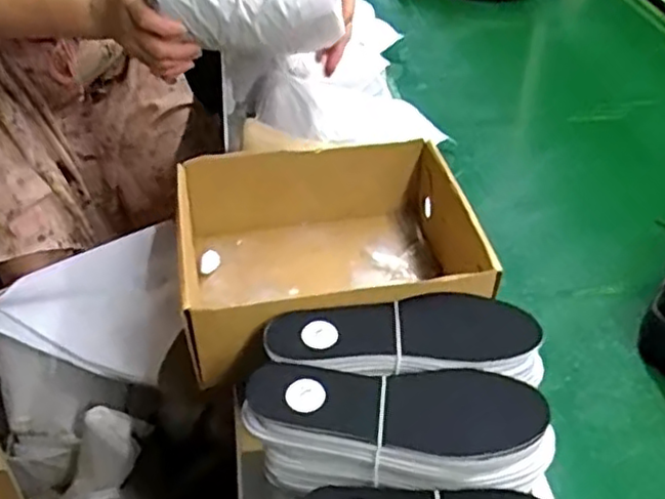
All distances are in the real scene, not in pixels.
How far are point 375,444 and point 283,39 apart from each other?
0.457 meters

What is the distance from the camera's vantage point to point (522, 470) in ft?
1.644

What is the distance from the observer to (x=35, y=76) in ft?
3.468

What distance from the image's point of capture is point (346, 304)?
58.2 cm

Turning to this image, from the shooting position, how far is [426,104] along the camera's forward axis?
1070mm

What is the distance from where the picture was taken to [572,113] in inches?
42.88

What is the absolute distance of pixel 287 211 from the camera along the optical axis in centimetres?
74.9

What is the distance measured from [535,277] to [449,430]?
1.101 feet

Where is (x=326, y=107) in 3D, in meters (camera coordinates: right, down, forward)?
(-0.008, -0.186, 0.916)

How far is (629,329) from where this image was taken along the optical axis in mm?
722

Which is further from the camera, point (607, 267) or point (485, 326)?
point (607, 267)

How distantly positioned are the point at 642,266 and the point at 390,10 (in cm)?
73.7

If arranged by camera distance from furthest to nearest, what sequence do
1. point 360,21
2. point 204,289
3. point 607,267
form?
point 360,21 > point 607,267 > point 204,289

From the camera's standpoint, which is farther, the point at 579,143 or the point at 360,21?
the point at 360,21

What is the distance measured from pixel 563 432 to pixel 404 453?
0.696ft

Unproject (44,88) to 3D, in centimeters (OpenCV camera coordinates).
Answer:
(-45.2, -25.2, 108.9)

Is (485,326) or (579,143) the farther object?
(579,143)

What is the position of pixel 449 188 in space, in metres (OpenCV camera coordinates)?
(0.112, -0.059, 0.678)

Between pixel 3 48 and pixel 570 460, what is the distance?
0.901m

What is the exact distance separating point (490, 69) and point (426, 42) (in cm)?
13.7

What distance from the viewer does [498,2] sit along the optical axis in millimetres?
1388

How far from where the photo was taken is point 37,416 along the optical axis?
97.2 cm

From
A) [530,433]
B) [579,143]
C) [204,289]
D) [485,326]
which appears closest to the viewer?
[530,433]
